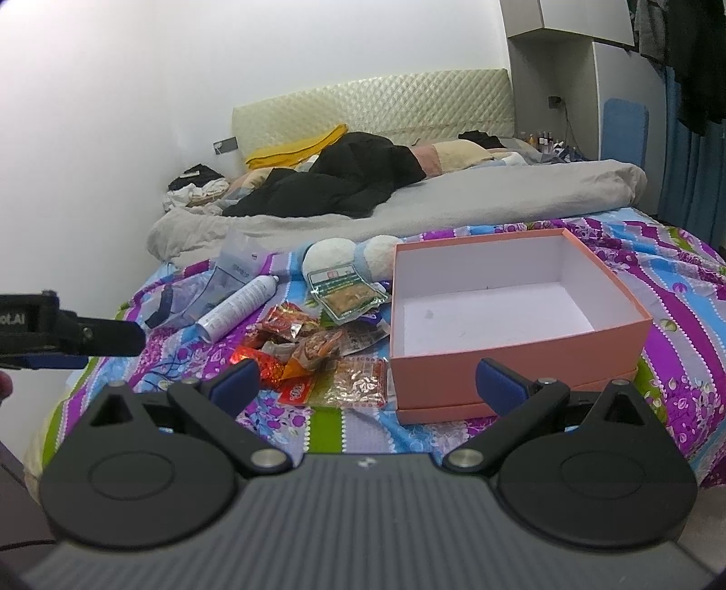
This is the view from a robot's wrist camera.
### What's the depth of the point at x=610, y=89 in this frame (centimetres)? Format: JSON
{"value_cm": 139.7}

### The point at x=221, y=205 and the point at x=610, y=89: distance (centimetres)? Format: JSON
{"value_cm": 222.7}

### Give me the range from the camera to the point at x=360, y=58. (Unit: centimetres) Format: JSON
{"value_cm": 180.9}

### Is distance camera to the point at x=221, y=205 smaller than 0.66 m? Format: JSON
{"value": false}

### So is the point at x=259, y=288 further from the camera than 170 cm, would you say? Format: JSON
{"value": false}

